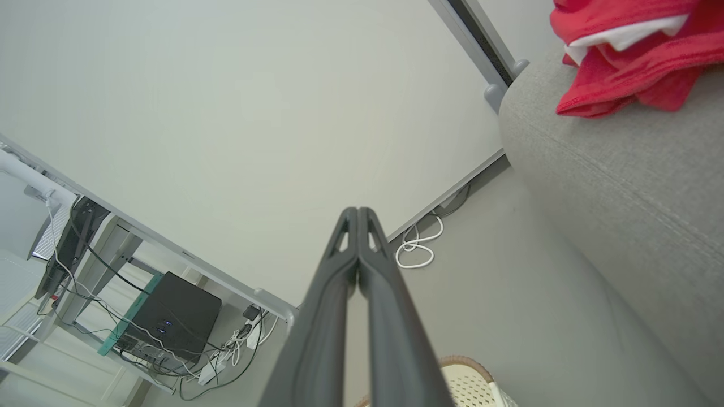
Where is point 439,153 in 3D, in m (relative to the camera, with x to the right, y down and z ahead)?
(0.216, -0.133, 0.739)

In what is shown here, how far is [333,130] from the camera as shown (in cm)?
69.5

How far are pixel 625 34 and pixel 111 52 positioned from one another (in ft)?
2.816

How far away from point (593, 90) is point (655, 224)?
0.366ft

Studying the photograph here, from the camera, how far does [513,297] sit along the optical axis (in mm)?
561

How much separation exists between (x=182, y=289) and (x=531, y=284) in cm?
227.3

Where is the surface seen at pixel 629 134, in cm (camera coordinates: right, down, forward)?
(21.4, -5.4, 20.8)

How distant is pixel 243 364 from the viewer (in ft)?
4.099

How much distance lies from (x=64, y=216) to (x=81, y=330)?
2.582 feet

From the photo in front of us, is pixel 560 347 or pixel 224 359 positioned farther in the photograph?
pixel 224 359

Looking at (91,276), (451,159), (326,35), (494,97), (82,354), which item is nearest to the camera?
(326,35)

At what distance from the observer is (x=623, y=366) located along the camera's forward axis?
37.5cm

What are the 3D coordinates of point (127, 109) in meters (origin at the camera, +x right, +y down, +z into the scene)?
(-0.555, -0.226, 0.647)

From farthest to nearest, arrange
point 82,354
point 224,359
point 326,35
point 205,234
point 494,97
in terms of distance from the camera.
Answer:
1. point 82,354
2. point 224,359
3. point 205,234
4. point 494,97
5. point 326,35

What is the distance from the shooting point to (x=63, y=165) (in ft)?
2.344

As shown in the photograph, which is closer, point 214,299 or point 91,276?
point 91,276

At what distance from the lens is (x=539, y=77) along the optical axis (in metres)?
0.343

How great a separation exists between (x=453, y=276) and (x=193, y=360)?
1.814 m

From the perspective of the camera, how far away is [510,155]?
41.3cm

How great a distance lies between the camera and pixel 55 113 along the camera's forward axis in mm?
642

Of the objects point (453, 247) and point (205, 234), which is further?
point (205, 234)

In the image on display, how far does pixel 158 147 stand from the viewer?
699 mm

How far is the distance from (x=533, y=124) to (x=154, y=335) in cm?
214.3
